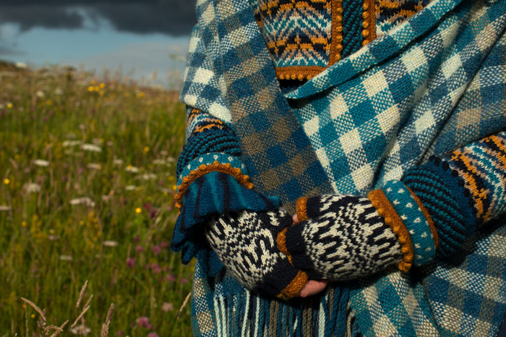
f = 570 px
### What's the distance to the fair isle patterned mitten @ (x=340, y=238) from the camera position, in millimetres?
Roughly 704 millimeters

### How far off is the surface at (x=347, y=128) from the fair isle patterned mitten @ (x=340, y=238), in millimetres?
Roughly 173 millimeters

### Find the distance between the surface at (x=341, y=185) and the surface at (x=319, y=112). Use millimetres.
Roughly 110 millimeters

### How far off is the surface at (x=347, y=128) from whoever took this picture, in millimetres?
Roughly 798 millimeters

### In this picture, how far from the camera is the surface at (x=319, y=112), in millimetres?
Roughly 821 millimeters

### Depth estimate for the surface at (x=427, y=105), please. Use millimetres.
Roughly 793 millimeters

